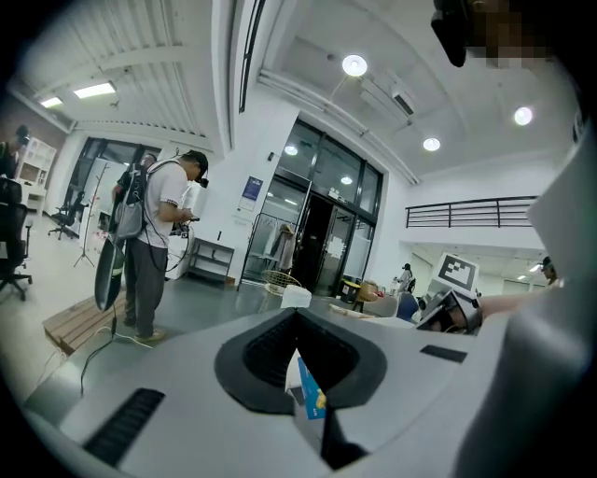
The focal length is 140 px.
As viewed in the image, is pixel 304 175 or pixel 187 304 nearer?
pixel 187 304

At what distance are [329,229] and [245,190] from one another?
85.50 inches

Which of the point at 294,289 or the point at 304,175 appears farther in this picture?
the point at 304,175

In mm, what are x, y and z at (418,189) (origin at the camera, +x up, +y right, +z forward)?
(1799, 4426, 3930)

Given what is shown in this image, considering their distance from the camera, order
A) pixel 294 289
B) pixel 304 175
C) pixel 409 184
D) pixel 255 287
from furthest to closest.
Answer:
pixel 409 184, pixel 304 175, pixel 255 287, pixel 294 289

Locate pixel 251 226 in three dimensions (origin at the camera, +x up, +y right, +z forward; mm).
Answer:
(257, -807, 2555)

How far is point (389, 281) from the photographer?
4.002 metres

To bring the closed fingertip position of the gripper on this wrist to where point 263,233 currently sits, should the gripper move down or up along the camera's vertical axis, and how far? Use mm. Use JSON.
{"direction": "up", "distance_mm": 179}

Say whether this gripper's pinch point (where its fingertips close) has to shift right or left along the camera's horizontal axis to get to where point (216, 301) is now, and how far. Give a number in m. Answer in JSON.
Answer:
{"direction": "left", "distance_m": 1.087}

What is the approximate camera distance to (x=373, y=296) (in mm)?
3166

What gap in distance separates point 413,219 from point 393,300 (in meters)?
4.140

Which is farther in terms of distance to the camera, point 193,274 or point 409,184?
point 409,184

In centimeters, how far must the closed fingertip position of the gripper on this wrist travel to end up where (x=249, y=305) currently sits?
213.8

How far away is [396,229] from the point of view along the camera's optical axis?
159.03 inches

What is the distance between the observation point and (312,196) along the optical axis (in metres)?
3.289

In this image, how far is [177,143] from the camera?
1.952 m

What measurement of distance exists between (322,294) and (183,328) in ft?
10.414

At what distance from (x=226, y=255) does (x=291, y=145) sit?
9.657 feet

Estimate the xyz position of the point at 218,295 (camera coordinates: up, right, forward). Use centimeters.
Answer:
(-83.3, -114.0, 189.2)

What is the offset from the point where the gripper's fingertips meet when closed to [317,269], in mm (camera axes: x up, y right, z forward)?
(-679, 566, 3343)

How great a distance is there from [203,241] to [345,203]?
3.384 metres

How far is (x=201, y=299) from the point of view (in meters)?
1.599

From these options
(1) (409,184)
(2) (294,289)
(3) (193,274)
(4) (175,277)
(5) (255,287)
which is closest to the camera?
(2) (294,289)

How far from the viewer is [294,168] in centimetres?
313.6

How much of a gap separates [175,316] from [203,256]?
49.60 inches

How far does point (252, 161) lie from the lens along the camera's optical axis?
2502 mm

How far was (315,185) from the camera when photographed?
325.9 centimetres
